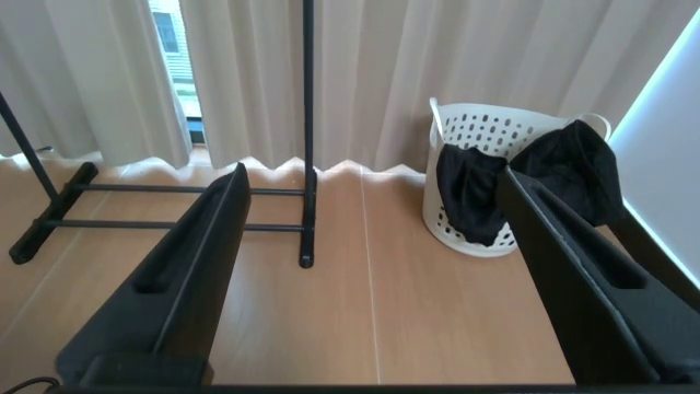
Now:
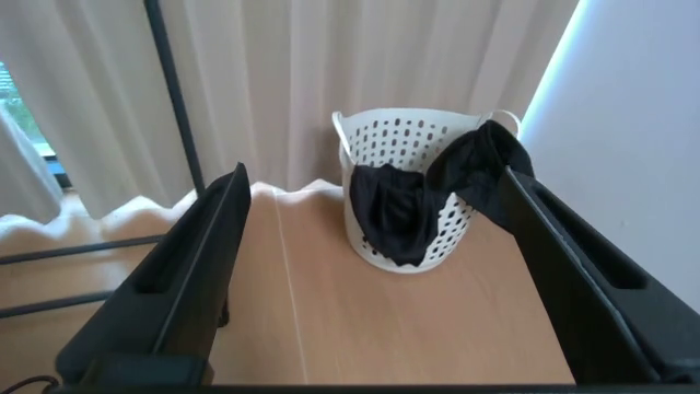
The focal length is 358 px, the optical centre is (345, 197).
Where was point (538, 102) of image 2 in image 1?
[633, 114]
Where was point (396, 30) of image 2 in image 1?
[496, 32]
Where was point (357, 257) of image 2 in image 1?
[429, 235]
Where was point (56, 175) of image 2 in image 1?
[191, 132]
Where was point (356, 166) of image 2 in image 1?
[445, 145]
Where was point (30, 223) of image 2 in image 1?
[167, 166]
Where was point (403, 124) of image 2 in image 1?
[490, 120]
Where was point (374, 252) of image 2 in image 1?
[448, 229]
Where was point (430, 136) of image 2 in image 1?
[515, 135]
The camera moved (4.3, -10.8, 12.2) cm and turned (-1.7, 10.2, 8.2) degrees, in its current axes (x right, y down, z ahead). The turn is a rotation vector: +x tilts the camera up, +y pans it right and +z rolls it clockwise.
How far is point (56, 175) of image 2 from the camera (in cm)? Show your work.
Same point in image 1: (191, 132)
Lens distortion: small
With the camera's turn undone = (191, 132) rotated by (1.7, -10.2, -8.2) degrees = (98, 144)
Shift in x = 98 - 56 = 42 px
Pixels from centre = 98 - 345 = -247 px
Depth = (focal length × move right - pixels from centre × move ahead) / shift = (358 × 4.3 - (-247) × 12.2) / 42 = (1539.4 - (-3013.4)) / 42 = 4552.8 / 42 = 108.4 cm
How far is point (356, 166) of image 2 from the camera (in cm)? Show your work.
Same point in image 1: (445, 145)
Lens distortion: small
With the camera's turn undone = (445, 145) rotated by (1.7, -10.2, -8.2) degrees = (371, 127)
Shift in y = 127 - 166 = -39 px
Pixels from centre = 127 - 197 = -70 px
Depth = (focal length × move down - pixels from centre × move ahead) / shift = (358 × (-10.8) - (-70) × 12.2) / (-39) = (-3866.4 - (-854)) / (-39) = -3012.4 / (-39) = 77.2 cm
